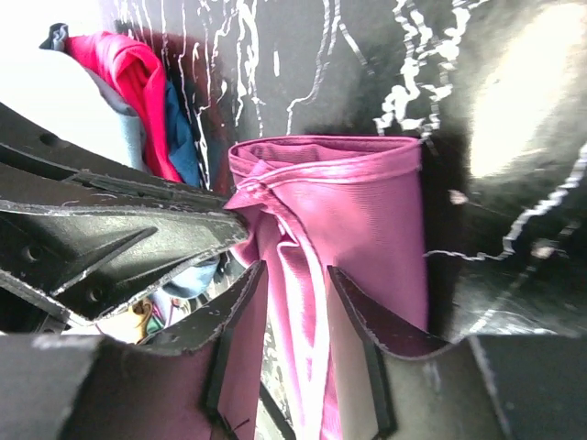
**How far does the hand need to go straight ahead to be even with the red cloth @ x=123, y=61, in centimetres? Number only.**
16.2

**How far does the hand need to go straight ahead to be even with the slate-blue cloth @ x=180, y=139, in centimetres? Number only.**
14.9

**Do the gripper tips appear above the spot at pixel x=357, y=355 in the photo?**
Yes.

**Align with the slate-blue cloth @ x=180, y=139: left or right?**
left

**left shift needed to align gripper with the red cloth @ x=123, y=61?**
Yes.

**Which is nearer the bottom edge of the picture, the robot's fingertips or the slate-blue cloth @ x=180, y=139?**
The robot's fingertips.

